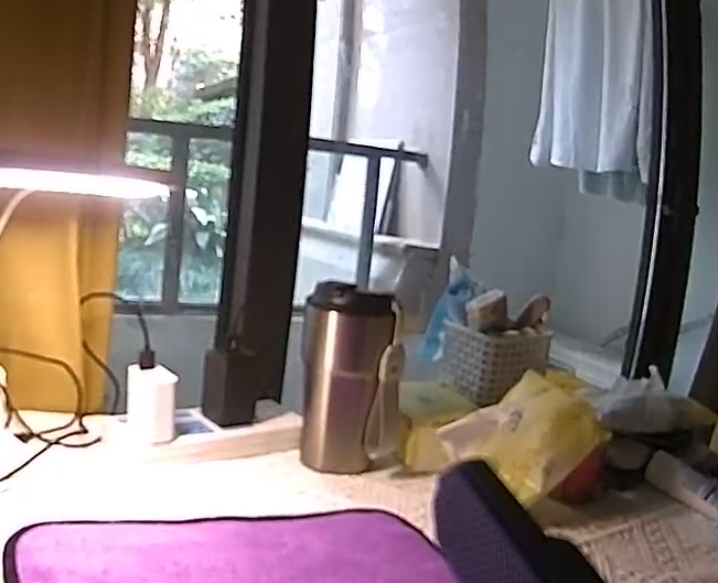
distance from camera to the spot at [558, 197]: 2762 mm
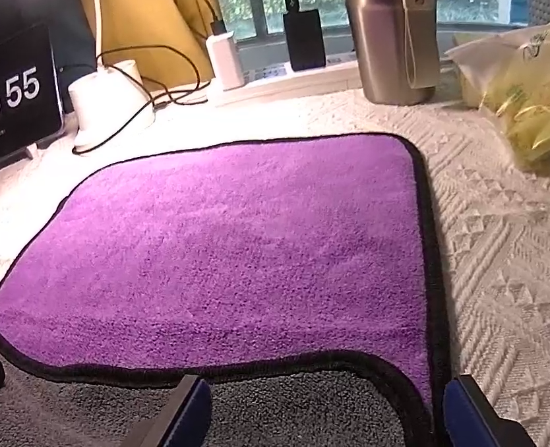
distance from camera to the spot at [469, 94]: 327 mm
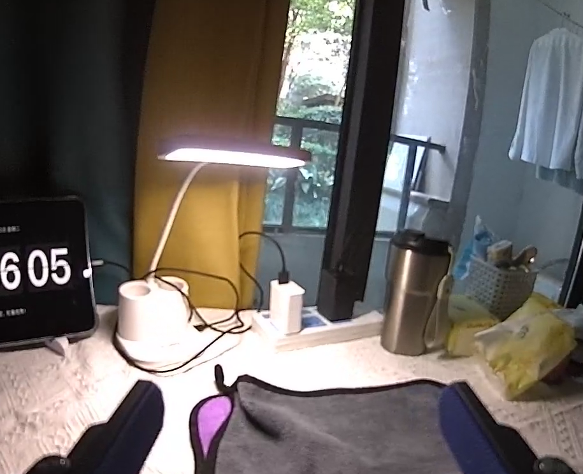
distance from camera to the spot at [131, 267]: 524 mm
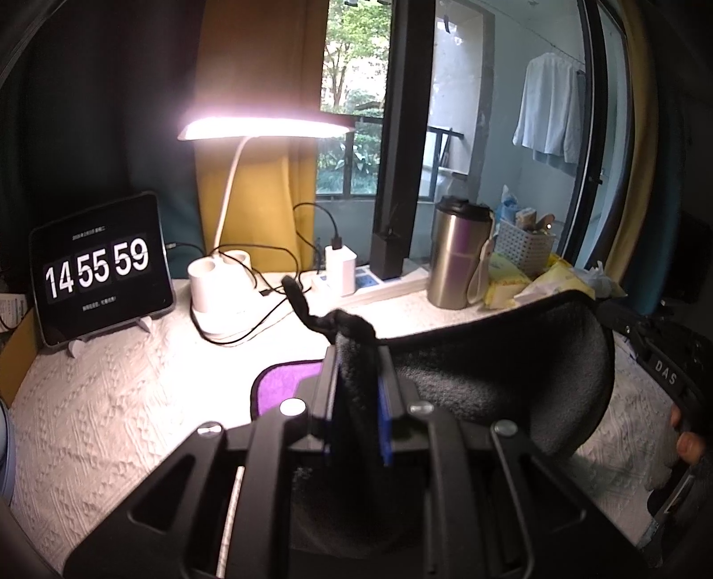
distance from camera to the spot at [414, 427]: 73 mm
